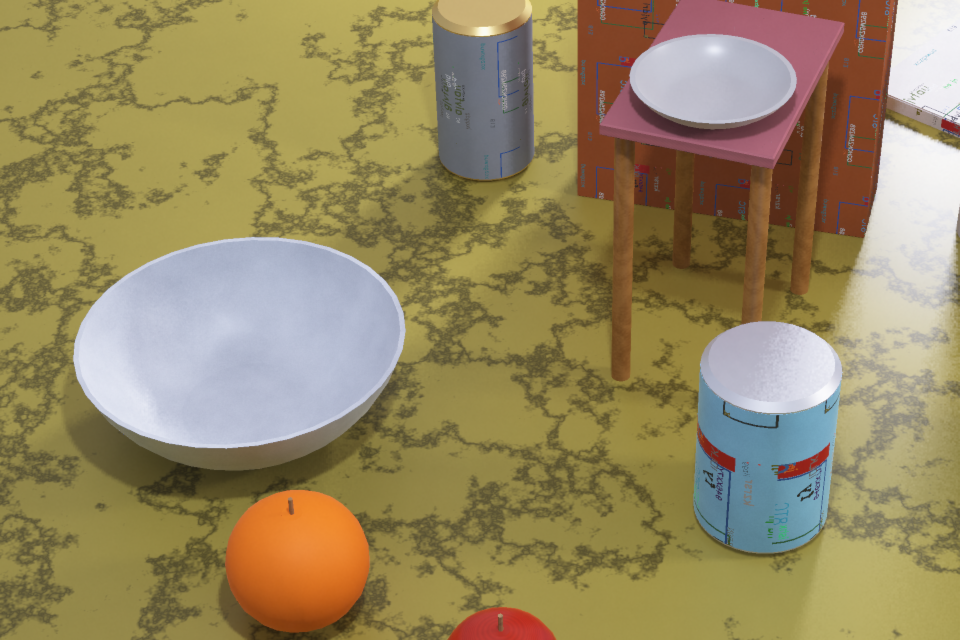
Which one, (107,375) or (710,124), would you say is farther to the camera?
(107,375)

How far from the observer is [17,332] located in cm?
128.9

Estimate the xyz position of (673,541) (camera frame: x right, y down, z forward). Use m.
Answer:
(0.107, 0.122, 1.129)

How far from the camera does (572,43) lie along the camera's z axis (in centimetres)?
153.8

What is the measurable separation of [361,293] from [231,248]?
0.290 ft

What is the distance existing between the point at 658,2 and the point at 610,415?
0.263 m

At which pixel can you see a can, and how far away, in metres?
[765,436], 1.061 metres

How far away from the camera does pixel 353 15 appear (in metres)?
1.579

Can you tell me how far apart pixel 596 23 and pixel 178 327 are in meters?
0.324

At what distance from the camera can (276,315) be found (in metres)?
1.263

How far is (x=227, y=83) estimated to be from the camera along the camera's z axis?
4.949 feet

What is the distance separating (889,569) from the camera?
1108 millimetres

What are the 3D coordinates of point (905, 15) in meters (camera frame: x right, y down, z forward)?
(0.323, -0.231, 1.555)

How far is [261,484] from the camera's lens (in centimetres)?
117.4

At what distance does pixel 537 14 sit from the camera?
1572 mm

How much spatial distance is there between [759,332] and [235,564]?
0.302 m

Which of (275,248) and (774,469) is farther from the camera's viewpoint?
(275,248)

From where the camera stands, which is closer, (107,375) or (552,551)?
(552,551)
